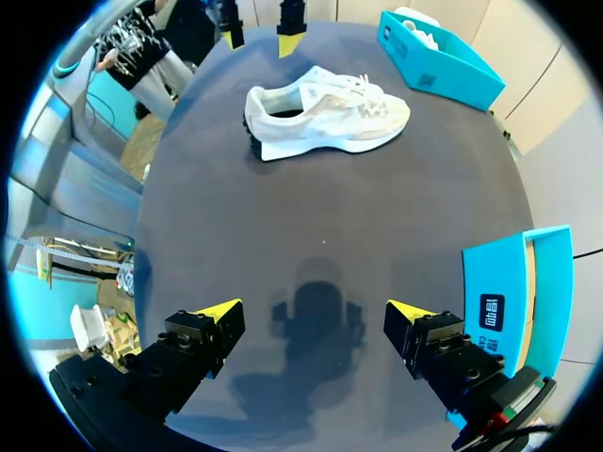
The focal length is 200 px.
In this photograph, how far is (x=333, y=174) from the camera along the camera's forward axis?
0.31 meters

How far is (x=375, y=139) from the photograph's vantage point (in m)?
0.30

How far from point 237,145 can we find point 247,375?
0.41 meters

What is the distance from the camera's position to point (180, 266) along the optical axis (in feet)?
0.93

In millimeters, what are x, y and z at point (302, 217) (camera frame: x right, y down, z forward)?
(-18, -22, 297)

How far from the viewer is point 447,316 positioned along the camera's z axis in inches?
2.93

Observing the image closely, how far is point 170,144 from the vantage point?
34.4cm

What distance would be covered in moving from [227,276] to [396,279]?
0.26 m

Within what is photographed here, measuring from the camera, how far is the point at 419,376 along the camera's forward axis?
2.47 inches

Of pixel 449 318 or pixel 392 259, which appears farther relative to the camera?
pixel 392 259

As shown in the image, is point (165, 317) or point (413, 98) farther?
point (413, 98)

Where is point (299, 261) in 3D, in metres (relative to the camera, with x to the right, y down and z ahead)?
(-0.023, 0.043, 0.283)

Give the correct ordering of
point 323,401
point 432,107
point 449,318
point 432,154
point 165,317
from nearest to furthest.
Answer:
point 449,318, point 323,401, point 165,317, point 432,154, point 432,107

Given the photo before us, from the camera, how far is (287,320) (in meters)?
0.27

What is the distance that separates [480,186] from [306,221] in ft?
1.23

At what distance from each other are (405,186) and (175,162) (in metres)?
0.46

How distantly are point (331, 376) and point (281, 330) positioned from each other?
0.11m

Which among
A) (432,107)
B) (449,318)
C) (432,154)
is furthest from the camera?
(432,107)

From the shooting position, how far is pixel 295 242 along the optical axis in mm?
289

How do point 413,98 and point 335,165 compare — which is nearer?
point 335,165

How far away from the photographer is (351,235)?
0.29m

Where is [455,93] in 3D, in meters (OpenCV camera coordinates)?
(0.383, -0.376, 0.337)

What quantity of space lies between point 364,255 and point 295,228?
0.11m
